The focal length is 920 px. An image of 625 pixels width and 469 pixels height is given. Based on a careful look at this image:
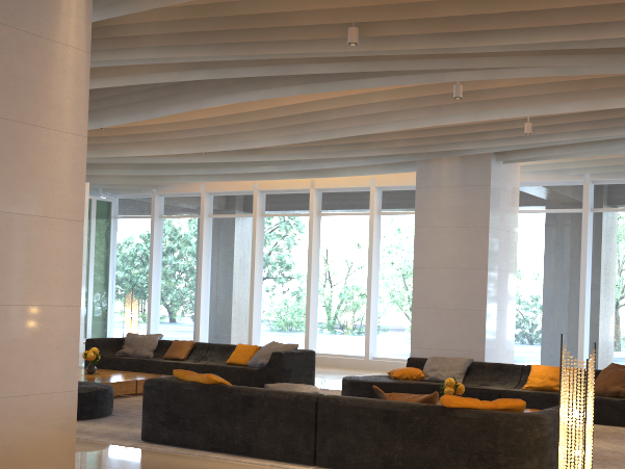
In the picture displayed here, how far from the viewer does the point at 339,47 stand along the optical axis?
8.08 metres

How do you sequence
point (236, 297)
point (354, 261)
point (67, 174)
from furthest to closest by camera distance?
point (236, 297)
point (354, 261)
point (67, 174)

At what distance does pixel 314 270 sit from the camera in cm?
1833

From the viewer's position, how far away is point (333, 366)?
58.4 ft

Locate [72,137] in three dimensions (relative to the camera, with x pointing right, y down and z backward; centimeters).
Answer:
(-174, -70, -688)

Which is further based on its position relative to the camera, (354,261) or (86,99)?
(354,261)

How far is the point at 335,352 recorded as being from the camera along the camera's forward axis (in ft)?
59.2

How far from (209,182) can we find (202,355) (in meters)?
6.25

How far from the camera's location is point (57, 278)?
674cm

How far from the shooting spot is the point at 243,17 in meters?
8.13

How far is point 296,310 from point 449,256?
5345 millimetres

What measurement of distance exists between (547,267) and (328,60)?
8363mm

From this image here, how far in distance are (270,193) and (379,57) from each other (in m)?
10.7

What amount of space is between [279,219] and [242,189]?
1020 mm

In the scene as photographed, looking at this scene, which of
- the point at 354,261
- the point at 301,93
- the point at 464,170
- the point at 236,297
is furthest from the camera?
the point at 236,297

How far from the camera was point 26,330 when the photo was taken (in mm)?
6502

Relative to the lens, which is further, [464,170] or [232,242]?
[232,242]

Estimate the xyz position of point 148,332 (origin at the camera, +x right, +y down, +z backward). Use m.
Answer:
(-3.59, 2.15, -20.40)

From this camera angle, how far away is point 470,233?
13827mm

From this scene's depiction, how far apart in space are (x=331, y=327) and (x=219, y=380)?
402 inches

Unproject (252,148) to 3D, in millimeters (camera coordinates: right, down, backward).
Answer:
(-871, -1251, -13626)

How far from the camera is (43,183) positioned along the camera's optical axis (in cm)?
665
